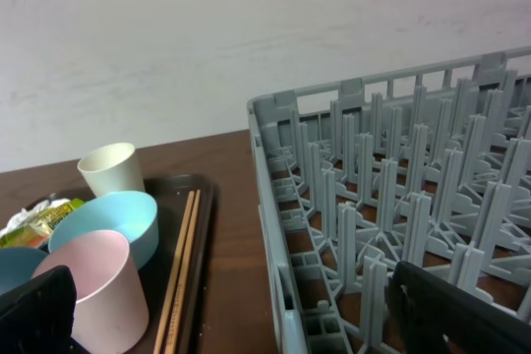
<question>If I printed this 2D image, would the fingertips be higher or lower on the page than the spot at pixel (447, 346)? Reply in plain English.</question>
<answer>In the 2D image, the fingertips appear higher than the spot at pixel (447, 346).</answer>
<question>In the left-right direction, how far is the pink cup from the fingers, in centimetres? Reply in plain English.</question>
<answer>Looks like 8.1 cm to the left.</answer>
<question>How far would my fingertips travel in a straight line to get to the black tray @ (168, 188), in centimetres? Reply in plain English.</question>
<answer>About 39.1 cm straight-line.</answer>
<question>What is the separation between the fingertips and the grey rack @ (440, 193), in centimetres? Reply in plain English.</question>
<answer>I estimate 28.2 cm.</answer>
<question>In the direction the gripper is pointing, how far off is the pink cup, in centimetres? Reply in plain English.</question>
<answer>Something like 9.3 cm.</answer>
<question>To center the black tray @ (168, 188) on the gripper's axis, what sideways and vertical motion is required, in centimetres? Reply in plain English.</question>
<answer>It's 8.8 cm to the left and 14.4 cm down in the gripper's frame.</answer>
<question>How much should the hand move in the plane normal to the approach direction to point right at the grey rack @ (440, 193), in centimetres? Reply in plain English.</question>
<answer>The in-plane displacement from the gripper axis to the grey rack @ (440, 193) amounts to 19.7 cm to the right and 6.6 cm down.</answer>
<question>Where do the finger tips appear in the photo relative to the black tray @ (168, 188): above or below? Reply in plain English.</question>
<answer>In the photo, the finger tips are below the black tray @ (168, 188).</answer>
